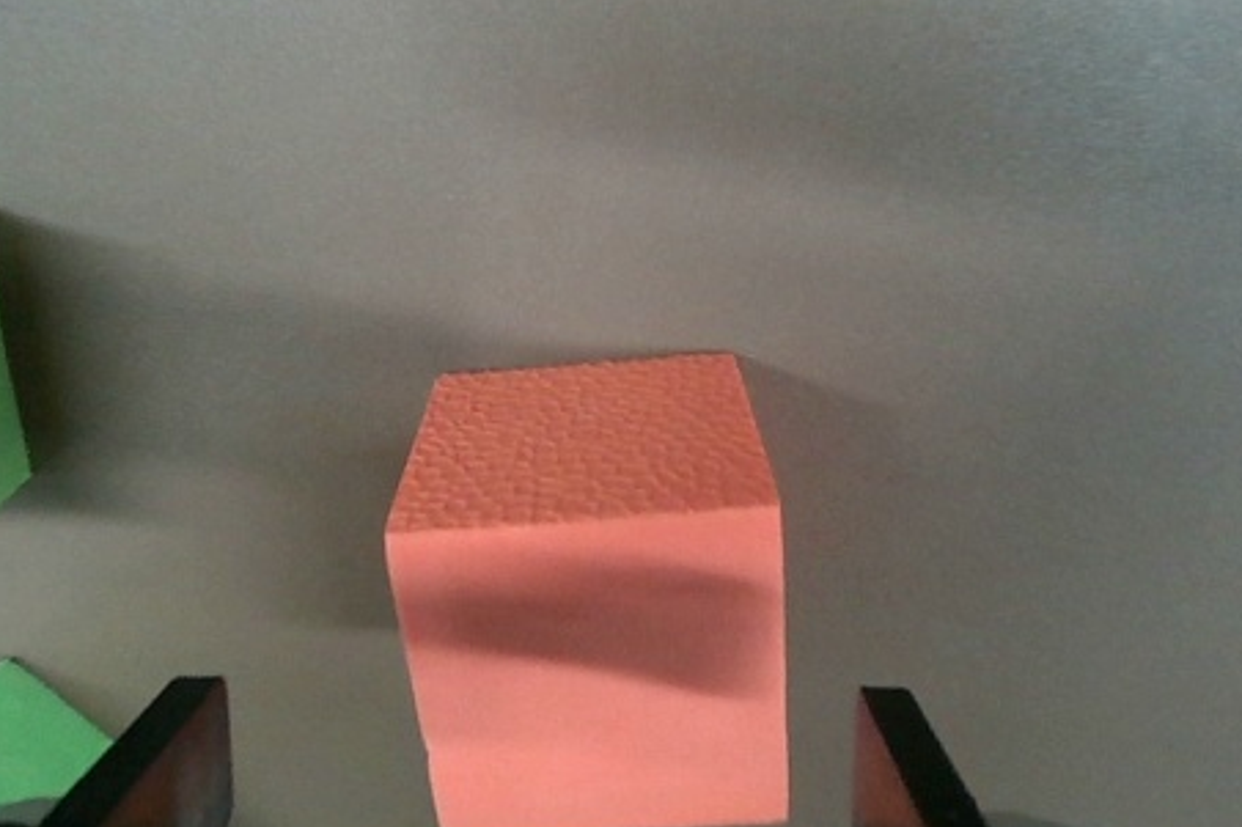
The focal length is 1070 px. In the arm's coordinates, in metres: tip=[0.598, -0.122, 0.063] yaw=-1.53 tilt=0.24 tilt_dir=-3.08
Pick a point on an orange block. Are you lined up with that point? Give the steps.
Orange block: at (589, 600)
Going straight down, the gripper lands at: (545, 707)
Offset right in the picture ≈ 0.008 m
Offset up in the picture ≈ 0.020 m
Picture right, in the arm's axes = (cos(yaw), sin(yaw)) = (cos(-1.53), sin(-1.53)) = (0.041, -0.999)
Picture up, in the arm's axes = (-sin(yaw), cos(yaw)) = (0.999, 0.041)
Move = offset right · picture right + offset up · picture up = 0.008 · (0.041, -0.999) + 0.020 · (0.999, 0.041) = (0.020, -0.007) m
Target = tip + move = (0.598, -0.122) + (0.020, -0.007) = (0.618, -0.129) m
Length of the move = √(0.020² + (-0.007)²) = 0.021 m
Lined up (within 0.02 m)? 0.021 ≥ 0.02, so no
